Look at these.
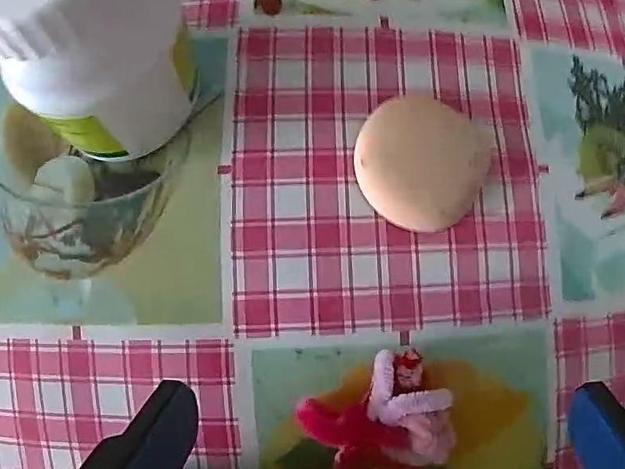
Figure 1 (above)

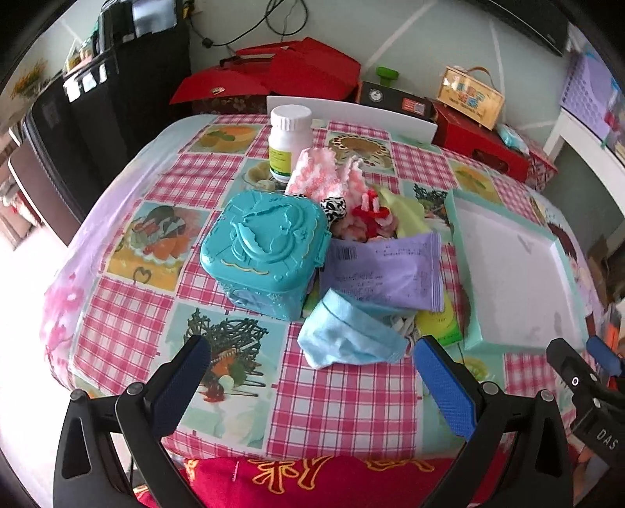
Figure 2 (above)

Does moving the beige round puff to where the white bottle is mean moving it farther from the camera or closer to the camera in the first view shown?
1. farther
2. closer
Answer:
2
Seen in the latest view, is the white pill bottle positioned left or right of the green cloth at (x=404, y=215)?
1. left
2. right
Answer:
1
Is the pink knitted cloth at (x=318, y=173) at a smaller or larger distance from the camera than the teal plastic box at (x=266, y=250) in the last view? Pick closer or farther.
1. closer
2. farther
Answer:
2
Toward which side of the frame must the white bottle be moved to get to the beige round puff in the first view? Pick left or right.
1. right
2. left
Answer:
1
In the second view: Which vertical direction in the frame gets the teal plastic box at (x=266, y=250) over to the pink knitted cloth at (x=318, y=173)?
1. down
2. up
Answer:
2
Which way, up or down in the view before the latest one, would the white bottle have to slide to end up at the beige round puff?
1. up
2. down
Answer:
2
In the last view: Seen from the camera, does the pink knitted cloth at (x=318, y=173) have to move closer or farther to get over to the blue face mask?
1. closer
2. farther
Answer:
1
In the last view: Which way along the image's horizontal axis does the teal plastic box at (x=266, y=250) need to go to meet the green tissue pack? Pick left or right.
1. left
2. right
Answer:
2
